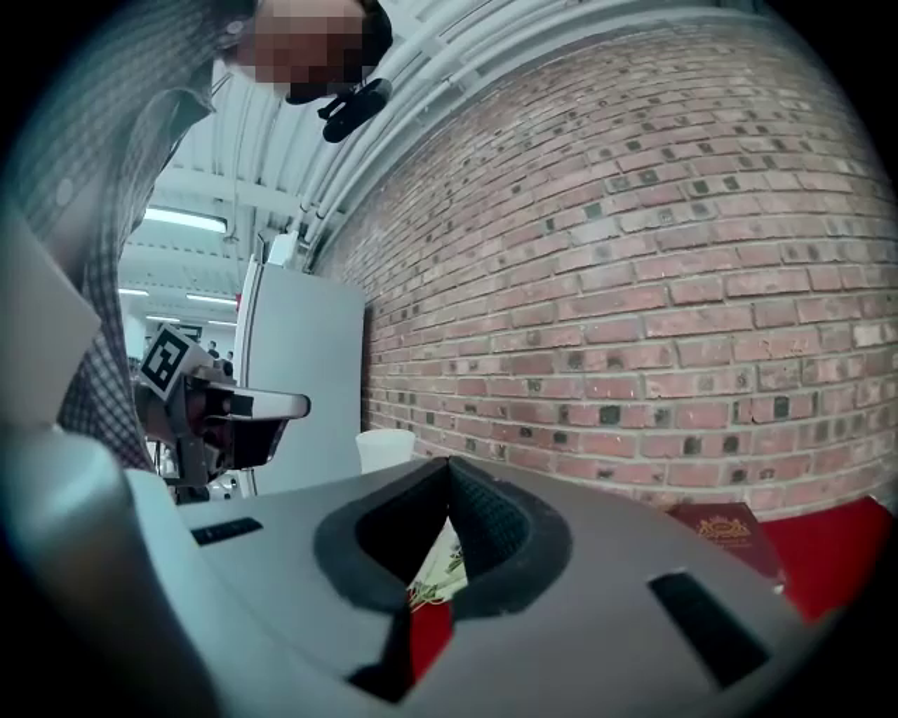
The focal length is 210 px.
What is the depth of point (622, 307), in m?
0.36
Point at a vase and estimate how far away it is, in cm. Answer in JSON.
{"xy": [386, 449], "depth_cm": 23.9}
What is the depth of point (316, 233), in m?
1.75
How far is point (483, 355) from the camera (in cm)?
59.1
